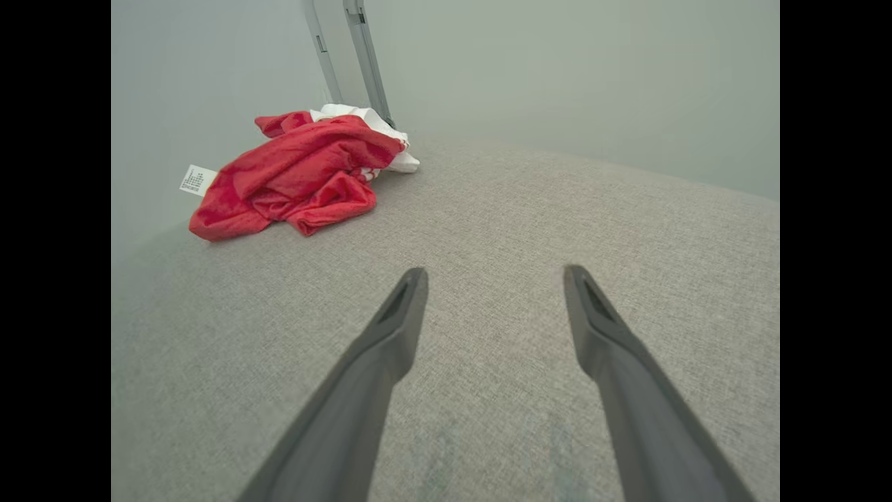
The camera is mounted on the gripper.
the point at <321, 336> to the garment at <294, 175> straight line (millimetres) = 159
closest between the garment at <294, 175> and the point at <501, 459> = point at <501, 459>
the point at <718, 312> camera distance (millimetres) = 172
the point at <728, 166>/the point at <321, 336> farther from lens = point at <728, 166>
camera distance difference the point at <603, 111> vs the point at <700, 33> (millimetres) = 155
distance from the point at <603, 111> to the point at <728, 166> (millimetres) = 224
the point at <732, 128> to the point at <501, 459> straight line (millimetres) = 587
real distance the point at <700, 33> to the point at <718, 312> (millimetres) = 480
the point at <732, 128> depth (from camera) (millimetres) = 467
